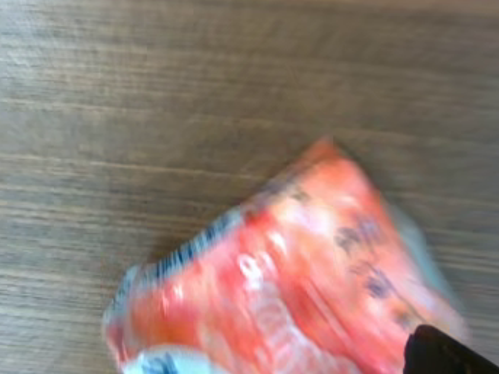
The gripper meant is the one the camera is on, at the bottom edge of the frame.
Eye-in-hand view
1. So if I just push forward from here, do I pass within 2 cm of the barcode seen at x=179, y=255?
yes
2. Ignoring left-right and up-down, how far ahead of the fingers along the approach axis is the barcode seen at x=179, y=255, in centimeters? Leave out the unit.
2.5
